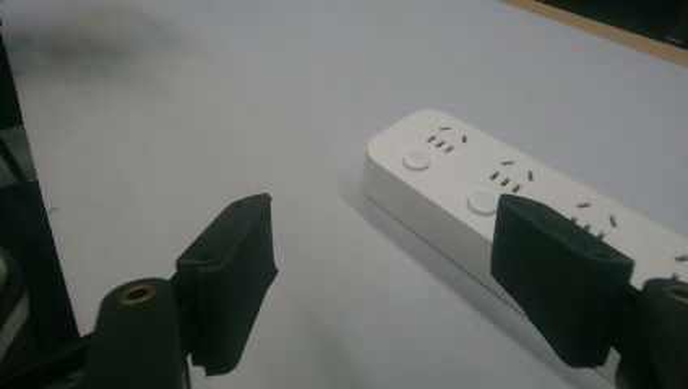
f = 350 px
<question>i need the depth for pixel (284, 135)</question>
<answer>Roughly 255 mm</answer>
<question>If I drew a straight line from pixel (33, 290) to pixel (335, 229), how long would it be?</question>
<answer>Roughly 191 mm</answer>
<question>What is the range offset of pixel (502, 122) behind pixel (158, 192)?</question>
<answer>Roughly 55 mm</answer>
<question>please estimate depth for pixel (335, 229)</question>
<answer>Roughly 199 mm</answer>
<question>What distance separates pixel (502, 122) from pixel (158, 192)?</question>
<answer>Roughly 247 mm</answer>
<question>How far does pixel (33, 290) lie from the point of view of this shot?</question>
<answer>Roughly 215 mm</answer>
